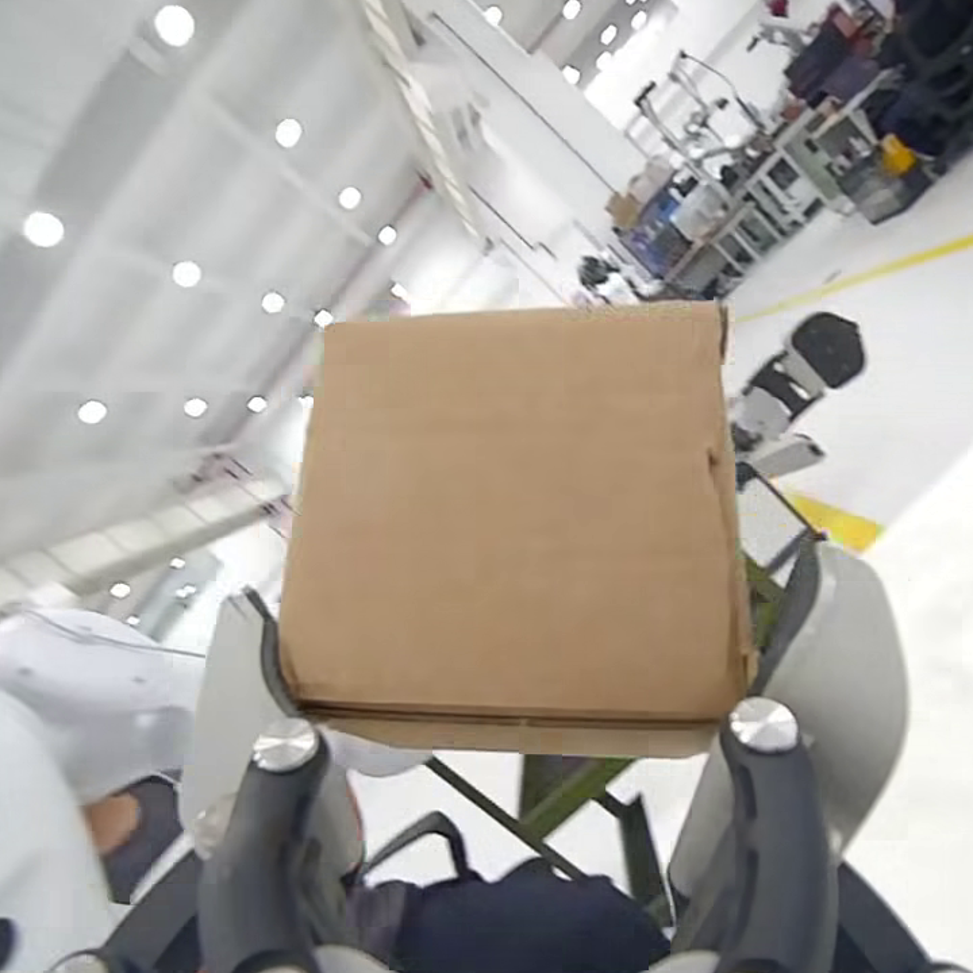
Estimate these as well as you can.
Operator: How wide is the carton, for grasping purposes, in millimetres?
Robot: 78 millimeters
